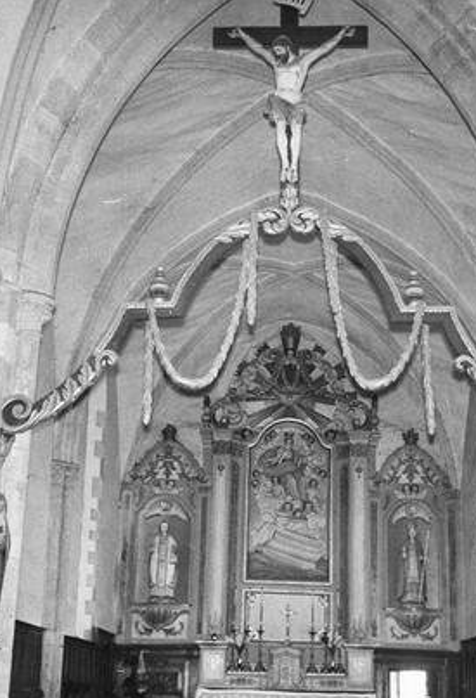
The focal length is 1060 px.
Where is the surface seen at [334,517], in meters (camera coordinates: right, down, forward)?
(1.63, 2.83, 17.65)

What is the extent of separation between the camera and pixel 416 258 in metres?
15.0

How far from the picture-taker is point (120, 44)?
9.62 m

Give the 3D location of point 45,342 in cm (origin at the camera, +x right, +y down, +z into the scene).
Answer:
(-252, -9, 1394)

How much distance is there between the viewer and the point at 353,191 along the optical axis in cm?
1474

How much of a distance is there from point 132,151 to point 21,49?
423cm

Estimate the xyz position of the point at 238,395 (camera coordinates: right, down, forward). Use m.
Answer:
(0.00, 0.81, 18.21)

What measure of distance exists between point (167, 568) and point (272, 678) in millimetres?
2718

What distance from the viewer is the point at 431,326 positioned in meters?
15.7

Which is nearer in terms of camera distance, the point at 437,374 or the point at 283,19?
the point at 283,19

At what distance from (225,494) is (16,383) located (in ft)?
30.9

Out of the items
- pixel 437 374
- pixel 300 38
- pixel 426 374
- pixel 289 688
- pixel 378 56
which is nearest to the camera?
pixel 426 374

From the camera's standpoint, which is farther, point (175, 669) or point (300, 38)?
point (175, 669)

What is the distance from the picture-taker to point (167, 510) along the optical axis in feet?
59.6

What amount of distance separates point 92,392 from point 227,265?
293 centimetres

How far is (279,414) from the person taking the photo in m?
18.1

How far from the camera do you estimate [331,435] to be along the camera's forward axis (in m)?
17.9

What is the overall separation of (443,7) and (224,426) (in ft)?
31.7

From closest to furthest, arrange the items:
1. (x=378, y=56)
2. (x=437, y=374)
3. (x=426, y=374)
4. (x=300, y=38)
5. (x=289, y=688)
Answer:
(x=426, y=374), (x=300, y=38), (x=378, y=56), (x=289, y=688), (x=437, y=374)

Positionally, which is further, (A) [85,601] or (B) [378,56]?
(A) [85,601]

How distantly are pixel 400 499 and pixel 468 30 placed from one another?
10320mm

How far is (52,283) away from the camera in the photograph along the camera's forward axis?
30.1 ft

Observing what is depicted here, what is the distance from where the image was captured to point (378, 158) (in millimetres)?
13644
